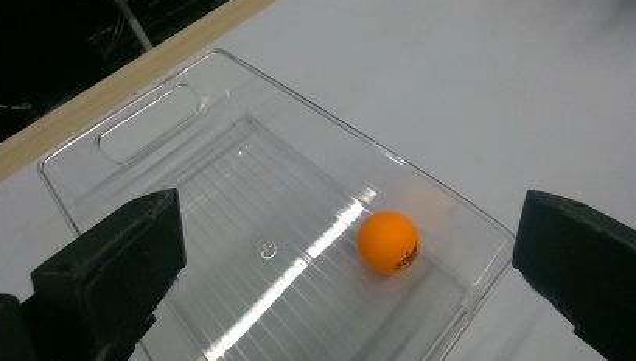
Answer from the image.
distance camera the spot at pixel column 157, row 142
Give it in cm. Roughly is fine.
34 centimetres
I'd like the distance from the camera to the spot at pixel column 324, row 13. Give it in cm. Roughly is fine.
42 centimetres
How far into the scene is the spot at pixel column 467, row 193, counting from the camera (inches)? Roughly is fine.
10 inches
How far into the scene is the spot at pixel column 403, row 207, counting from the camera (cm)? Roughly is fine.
26 centimetres
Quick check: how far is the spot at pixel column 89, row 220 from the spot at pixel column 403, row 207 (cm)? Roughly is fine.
27 centimetres
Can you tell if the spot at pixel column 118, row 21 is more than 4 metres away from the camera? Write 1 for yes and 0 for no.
0
